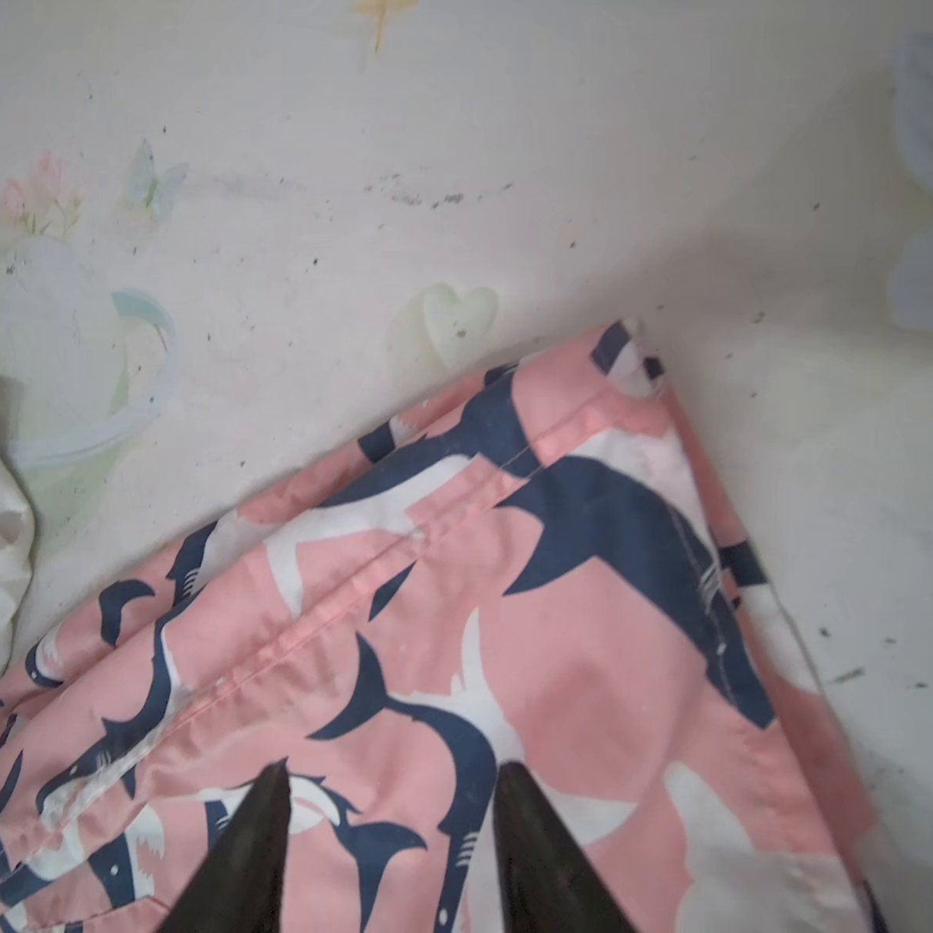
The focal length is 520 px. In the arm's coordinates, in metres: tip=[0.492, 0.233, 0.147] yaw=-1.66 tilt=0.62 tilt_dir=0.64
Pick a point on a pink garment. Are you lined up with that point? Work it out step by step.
Pink garment: pixel (497, 591)
Spot straight below the gripper: (512, 633)
Error right in the image ~ -0.005 m
Error up in the image ~ 0.014 m
Image right, in the arm's axes = (cos(yaw), sin(yaw)) = (cos(-1.66), sin(-1.66)) = (-0.089, -0.996)
Image up, in the arm's axes = (-sin(yaw), cos(yaw)) = (0.996, -0.089)
Move = error right * image right + error up * image up = -0.005 * (-0.089, -0.996) + 0.014 * (0.996, -0.089) = (0.014, 0.004) m
Target = tip + move = (0.492, 0.233) + (0.014, 0.004) = (0.506, 0.237) m
Length of the move = sqrt(0.014**2 + 0.004**2) = 0.015 m
Lined up (within 0.02 m)? 0.015 < 0.02, so yes
